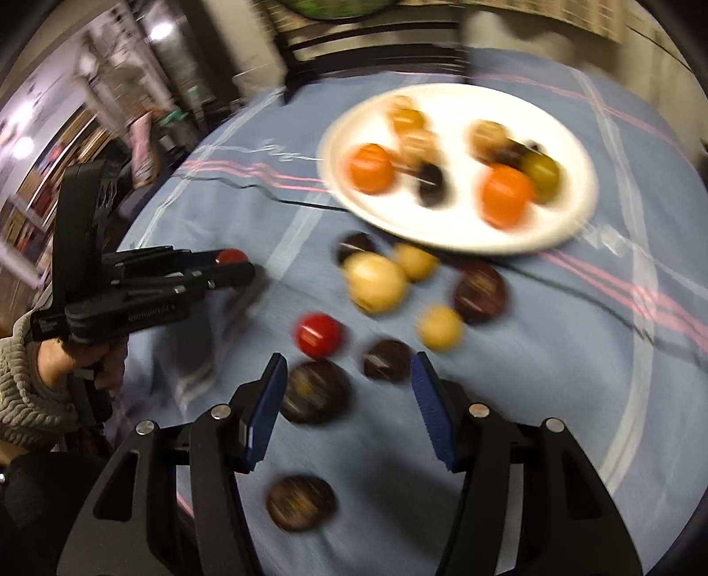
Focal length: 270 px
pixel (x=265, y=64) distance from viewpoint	81.2 centimeters.
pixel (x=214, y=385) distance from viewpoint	19.3 centimeters.
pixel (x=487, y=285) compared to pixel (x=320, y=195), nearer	Pixel (x=487, y=285).
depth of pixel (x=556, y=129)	18.2 centimeters.
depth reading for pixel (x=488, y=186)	16.2 centimeters.
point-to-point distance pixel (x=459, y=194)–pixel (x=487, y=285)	9.5 centimeters.
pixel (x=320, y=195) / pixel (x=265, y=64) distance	106.5 centimeters.
